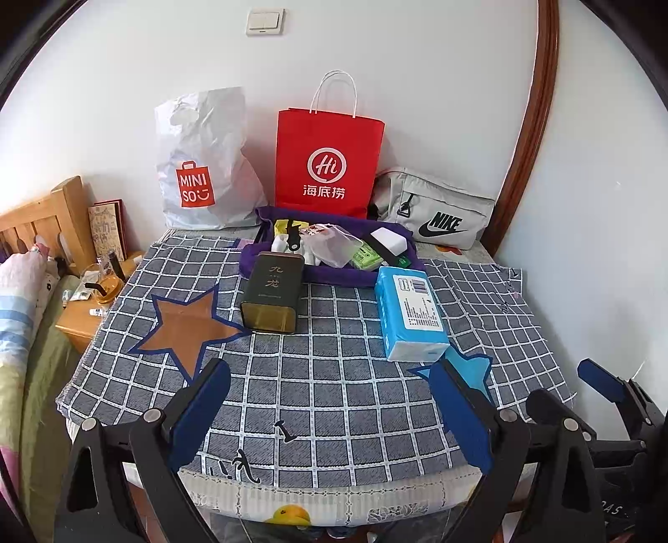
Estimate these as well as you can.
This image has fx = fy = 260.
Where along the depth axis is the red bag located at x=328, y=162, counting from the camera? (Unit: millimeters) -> Depth: 518 mm.
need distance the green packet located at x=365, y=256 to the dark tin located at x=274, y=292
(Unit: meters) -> I'd say 0.218 m.
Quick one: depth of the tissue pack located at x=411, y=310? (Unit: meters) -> Close to 0.370 m.
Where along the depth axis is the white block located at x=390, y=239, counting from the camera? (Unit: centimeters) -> 52.0 cm, roughly.
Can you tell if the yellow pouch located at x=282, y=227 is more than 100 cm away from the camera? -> no
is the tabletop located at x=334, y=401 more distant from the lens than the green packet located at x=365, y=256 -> no
